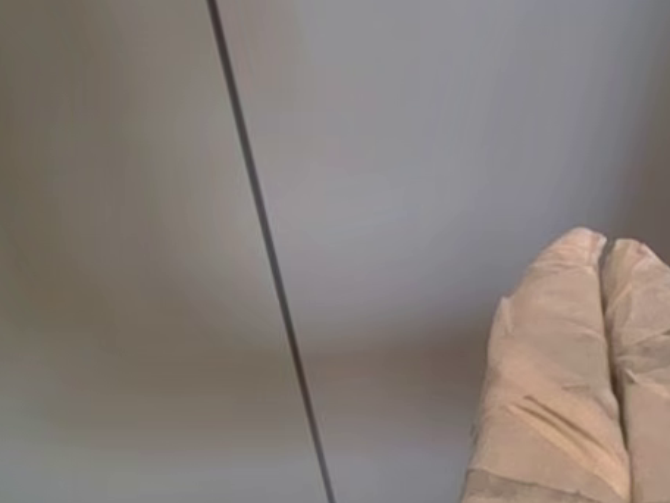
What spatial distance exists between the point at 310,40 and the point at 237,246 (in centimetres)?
12.1

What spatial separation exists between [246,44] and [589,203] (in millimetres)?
198

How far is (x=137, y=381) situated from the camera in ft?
1.862

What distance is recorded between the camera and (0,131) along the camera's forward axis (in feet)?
1.499

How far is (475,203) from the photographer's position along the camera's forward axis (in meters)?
0.505

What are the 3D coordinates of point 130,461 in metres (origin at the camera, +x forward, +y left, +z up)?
(0.612, 0.124, -0.129)

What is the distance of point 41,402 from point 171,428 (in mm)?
73

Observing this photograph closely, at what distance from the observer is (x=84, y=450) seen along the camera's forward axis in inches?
23.66

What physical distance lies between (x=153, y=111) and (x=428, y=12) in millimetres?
130

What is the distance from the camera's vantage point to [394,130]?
471mm

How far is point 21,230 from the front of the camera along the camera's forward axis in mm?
492

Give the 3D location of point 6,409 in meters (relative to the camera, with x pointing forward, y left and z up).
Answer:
(0.571, 0.180, -0.089)

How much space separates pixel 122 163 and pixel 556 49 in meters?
0.208

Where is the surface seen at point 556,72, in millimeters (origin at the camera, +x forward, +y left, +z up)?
(457, -105, 86)

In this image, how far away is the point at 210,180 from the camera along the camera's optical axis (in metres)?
0.482

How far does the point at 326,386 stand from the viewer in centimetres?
58.6

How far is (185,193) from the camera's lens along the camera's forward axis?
0.486 m

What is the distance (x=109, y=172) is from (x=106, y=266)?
5.8 centimetres
